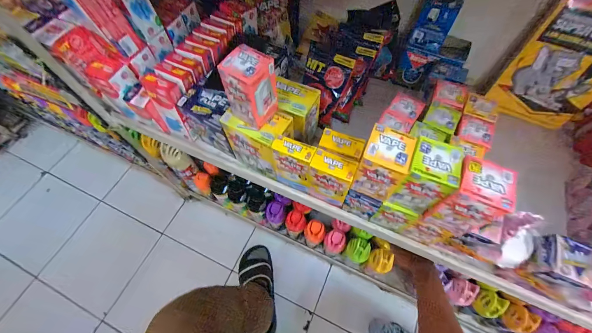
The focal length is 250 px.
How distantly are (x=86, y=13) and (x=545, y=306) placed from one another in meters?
0.80

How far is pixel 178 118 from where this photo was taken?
18.05 inches

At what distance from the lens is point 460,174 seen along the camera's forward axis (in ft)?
0.88

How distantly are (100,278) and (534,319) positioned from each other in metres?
1.43

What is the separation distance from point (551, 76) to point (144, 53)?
0.73 metres

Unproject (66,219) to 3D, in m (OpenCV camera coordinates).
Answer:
(-1.137, 0.262, 1.253)

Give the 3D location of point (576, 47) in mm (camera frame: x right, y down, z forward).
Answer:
(453, -193, 410)

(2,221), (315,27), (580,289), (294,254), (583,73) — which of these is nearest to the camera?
(580,289)

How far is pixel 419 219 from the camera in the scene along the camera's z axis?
1.145ft

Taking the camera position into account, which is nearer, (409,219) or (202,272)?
(409,219)

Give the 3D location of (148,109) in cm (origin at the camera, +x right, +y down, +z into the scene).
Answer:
(-26.7, -10.3, 45.9)

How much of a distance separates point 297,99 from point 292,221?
0.44 meters

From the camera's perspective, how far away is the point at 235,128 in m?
0.39

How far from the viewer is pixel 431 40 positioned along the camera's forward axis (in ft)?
1.59

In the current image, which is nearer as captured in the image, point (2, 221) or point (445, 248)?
point (445, 248)

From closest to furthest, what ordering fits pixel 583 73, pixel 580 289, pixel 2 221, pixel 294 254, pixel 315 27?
pixel 580 289, pixel 583 73, pixel 315 27, pixel 294 254, pixel 2 221

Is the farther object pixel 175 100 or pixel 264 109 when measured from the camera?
pixel 175 100

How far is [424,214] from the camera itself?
1.100 feet

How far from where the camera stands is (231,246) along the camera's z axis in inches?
53.67

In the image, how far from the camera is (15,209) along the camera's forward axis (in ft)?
3.33

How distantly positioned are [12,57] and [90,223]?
0.64m

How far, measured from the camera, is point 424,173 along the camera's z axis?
0.27 meters

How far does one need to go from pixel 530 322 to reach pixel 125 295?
1.17 meters
